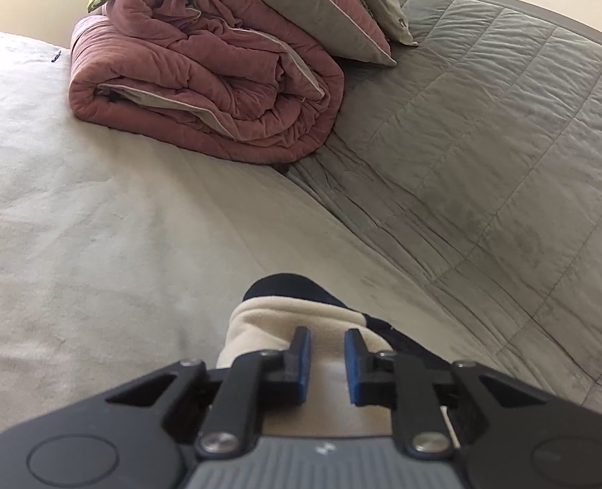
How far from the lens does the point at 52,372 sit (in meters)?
0.135

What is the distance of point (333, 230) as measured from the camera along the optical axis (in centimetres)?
53.5

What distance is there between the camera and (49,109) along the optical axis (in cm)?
38.2

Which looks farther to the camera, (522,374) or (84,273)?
(522,374)

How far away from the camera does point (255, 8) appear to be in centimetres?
51.2

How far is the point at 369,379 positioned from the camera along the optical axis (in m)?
0.096

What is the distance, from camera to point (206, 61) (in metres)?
0.507

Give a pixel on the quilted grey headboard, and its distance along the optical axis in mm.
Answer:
(546,153), 458 mm

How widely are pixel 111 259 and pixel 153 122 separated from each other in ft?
1.117

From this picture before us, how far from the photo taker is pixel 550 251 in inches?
16.34

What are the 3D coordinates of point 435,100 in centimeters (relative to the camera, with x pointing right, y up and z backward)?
(24.7, 27.1, -60.5)

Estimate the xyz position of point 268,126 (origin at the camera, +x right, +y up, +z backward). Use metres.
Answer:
(-0.061, 0.215, -0.635)

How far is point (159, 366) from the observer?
0.178m

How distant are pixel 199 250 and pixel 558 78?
64.8 cm

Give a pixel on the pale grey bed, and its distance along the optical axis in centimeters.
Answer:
(63, 250), 20.8 centimeters

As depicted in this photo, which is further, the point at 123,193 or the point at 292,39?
the point at 292,39

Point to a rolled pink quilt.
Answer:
(203,81)

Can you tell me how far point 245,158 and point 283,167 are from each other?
86mm

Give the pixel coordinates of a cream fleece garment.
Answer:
[259, 323]

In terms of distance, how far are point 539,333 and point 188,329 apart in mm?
431

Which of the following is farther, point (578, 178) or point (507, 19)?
point (507, 19)
